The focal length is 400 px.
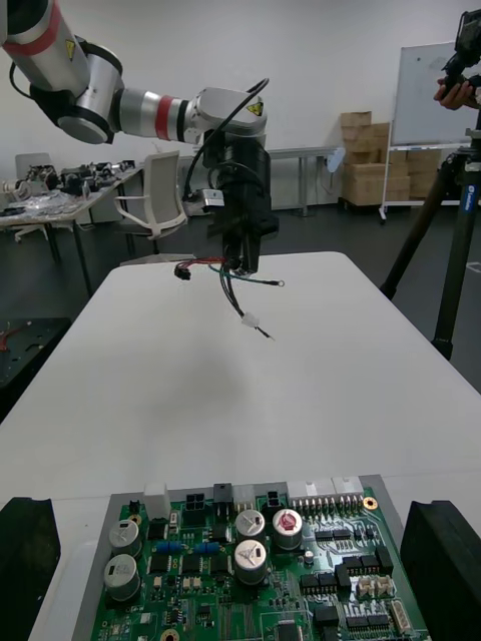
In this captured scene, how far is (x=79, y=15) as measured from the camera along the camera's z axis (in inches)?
160.85

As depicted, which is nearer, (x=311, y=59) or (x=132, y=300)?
(x=132, y=300)

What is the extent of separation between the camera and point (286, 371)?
2.177ft

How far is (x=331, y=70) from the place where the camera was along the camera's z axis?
4432 mm

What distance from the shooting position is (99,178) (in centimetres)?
335.6

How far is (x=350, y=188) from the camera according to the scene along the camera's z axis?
196.64 inches

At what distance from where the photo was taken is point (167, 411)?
585mm

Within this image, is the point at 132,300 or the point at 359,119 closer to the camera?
the point at 132,300

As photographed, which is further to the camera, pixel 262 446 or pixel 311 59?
pixel 311 59

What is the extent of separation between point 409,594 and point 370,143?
5456mm

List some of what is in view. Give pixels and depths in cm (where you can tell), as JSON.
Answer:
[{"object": "board", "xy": [252, 571], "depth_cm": 21.0}, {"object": "harness", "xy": [250, 319]}]

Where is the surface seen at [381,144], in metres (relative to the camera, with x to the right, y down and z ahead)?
(1.819, -2.202, 4.862)

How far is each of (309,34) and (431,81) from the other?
141.1cm

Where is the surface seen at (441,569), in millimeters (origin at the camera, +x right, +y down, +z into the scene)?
(44, 53, 83)

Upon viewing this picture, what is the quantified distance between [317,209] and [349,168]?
71.5cm

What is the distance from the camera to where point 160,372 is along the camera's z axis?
0.683 meters

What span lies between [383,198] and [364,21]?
1909 millimetres

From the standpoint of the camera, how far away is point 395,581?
0.212m
